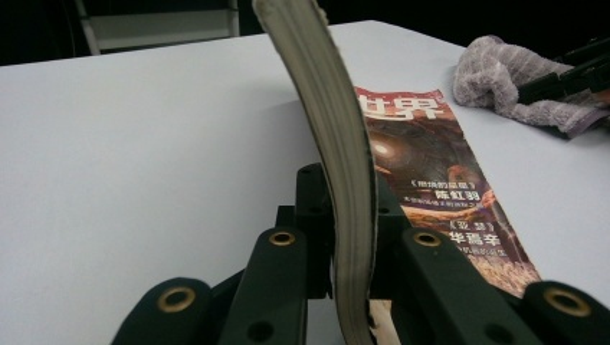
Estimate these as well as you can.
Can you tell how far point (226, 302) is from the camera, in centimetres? Its depth is about 6.4 cm.
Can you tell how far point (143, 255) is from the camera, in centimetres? Its depth is about 15.0 cm.
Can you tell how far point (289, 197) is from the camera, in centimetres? Its depth is about 19.0 cm.
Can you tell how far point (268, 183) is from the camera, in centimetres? Its depth is about 19.9 cm.
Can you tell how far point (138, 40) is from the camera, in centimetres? Its depth is about 154.7 cm.
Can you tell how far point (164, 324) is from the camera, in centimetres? Its depth is about 5.1 cm.
